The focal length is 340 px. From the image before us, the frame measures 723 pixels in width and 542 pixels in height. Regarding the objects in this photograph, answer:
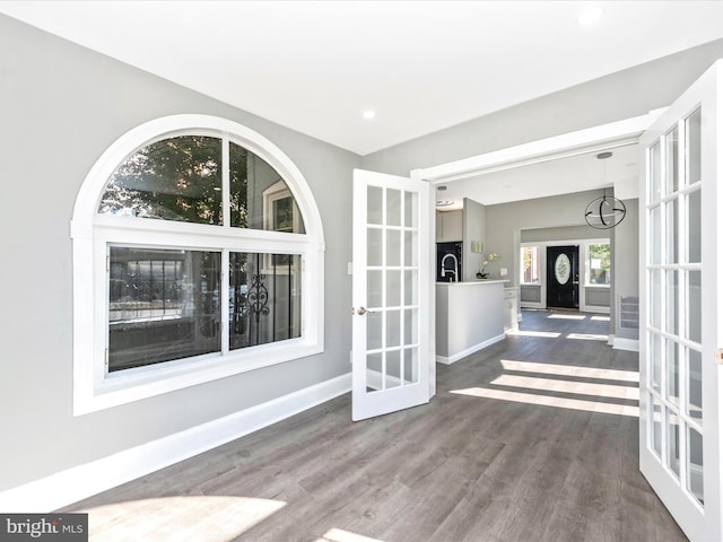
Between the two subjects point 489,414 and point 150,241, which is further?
point 489,414

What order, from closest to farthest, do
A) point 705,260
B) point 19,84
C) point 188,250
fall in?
point 705,260 < point 19,84 < point 188,250

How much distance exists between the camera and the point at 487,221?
8.23m

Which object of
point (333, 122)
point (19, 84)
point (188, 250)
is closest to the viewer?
point (19, 84)

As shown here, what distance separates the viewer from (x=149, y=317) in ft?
7.65

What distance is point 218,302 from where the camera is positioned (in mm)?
2684

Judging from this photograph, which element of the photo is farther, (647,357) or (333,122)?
(333,122)

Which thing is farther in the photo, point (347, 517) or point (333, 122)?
point (333, 122)

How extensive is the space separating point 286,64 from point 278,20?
0.37 metres

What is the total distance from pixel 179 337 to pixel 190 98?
5.67 feet

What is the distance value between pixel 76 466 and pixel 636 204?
25.0ft

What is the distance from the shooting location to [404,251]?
126 inches

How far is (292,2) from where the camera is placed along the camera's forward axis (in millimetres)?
1641

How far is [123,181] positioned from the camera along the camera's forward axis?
2.17 meters

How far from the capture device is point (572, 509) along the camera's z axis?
1809 millimetres

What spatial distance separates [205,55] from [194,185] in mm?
858

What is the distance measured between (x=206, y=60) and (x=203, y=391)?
7.31 ft

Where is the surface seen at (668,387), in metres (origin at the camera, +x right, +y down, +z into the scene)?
(1.66, 0.63, 1.82)

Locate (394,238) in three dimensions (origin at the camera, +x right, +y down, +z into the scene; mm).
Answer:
(312, -302, 3148)

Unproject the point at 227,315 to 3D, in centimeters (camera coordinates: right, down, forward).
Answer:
(-108, 36, 272)

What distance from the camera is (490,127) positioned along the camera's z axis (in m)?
2.77

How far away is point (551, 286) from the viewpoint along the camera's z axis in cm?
1062

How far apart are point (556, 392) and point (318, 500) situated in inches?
112
